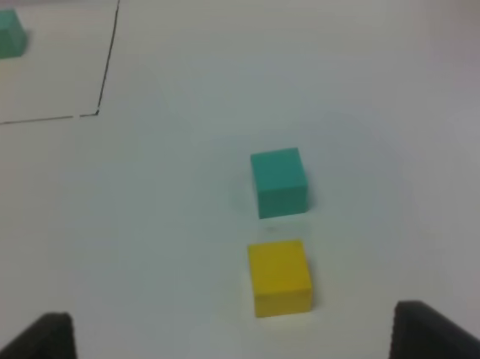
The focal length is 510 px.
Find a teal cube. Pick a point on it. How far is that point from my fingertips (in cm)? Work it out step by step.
Where the fingertips would meet: at (222, 330), depth: about 12.0 cm
Teal cube: at (280, 177), depth: about 38.3 cm
Ahead = object depth - fingertip depth = 38.3 - 12.0 = 26.3 cm
Right of the fingertips: about 4.9 cm
Down from the fingertips: about -4.9 cm
Distance = sqrt(ahead^2 + right^2 + down^2) = sqrt(26.3^2 + 4.9^2 + (-4.9)^2) = 27.2 cm
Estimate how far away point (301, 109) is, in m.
0.473
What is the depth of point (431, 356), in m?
0.099
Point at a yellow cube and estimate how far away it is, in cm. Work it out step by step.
Pixel: (280, 273)
Edges: (277, 243), (285, 314)
Size in pixels = sqrt((285 - 277)^2 + (314 - 243)^2) = 71 px
True size: about 4.9 cm
Distance = focal length * true size / size in pixels = 510 * 4.9 / 71 = 35.2 cm
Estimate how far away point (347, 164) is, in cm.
42.9
